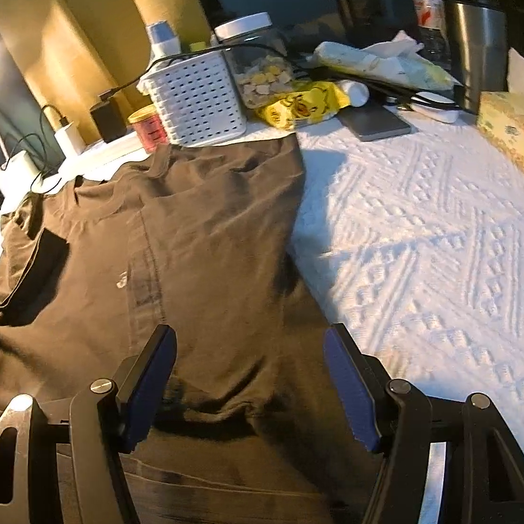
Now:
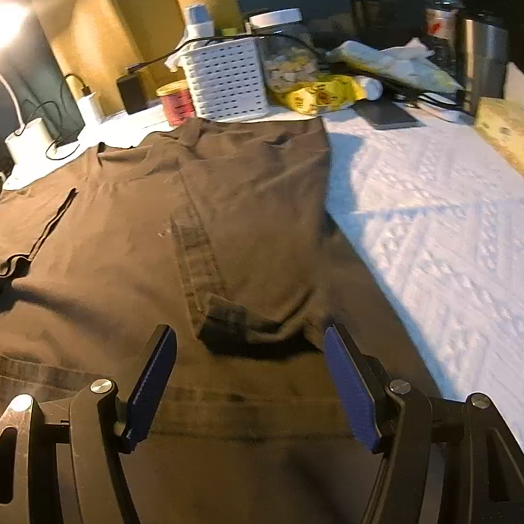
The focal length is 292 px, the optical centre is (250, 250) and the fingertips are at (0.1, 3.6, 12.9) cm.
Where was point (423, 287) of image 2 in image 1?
[404, 351]
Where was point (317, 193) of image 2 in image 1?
[277, 235]
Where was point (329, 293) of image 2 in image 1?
[280, 367]
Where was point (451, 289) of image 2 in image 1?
[440, 351]
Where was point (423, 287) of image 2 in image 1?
[403, 351]
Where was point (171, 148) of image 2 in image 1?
[134, 184]
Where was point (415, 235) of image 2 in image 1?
[400, 280]
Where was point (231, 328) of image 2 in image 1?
[167, 405]
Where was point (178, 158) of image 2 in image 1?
[141, 195]
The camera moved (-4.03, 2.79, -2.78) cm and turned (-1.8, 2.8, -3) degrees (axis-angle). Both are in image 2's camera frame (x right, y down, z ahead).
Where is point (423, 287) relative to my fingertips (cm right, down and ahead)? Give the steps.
Same point in image 1: (404, 351)
Lens distortion: too large to triangulate
Depth by eye ~ 16.1 cm
Right of the camera ~ 11.0 cm
Down from the camera ~ 2.3 cm
From the fingertips = (right, down, depth) - fingertips = (11.0, 2.3, 16.1) - (0.1, 3.6, 12.9) = (10.9, -1.3, 3.2) cm
Between the fingers? no
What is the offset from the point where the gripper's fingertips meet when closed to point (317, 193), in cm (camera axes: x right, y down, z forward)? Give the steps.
Same point in image 1: (277, 235)
Lens distortion: small
Without the rotation = (277, 235) rotated by (1.8, -2.8, 3) degrees = (264, 227)
Shift in x = 264 - 317 = -53 px
Pixels from centre = 264 - 250 = 14 px
Depth = (focal length * move right - pixels from centre * move ahead) / shift = (292 * (-4.03) - 14 * (-2.78)) / (-53) = (-1176.76 - (-38.92)) / (-53) = -1137.84 / (-53) = 21.5 cm
Right of the camera ~ 5.1 cm
Down from the camera ~ -4.3 cm
From the fingertips = (right, down, depth) - fingertips = (5.1, -4.3, 21.5) - (0.1, 3.6, 12.9) = (5.0, -7.9, 8.6) cm
Between the fingers? no
